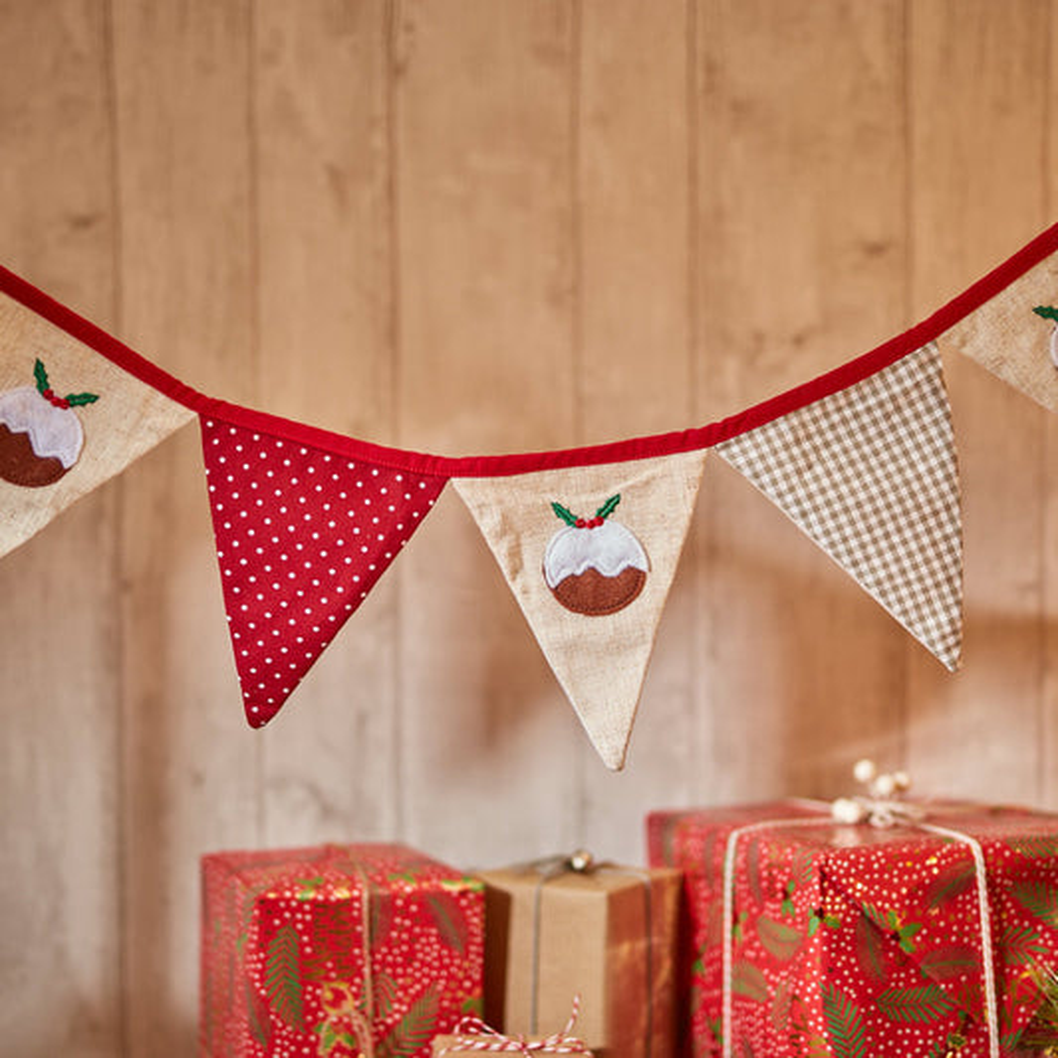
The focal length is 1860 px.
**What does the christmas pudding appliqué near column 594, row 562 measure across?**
Approximately 6.5 centimeters

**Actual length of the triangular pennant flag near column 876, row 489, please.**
Approximately 19.0 centimeters

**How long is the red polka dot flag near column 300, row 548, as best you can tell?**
Approximately 17.7 centimeters

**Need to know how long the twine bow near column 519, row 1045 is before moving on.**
Approximately 9.3 centimeters

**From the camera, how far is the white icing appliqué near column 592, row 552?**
Approximately 118.0 centimeters

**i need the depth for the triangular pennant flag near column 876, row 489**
Approximately 117.2 centimeters

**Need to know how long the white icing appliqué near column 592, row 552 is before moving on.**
Approximately 6.2 centimeters

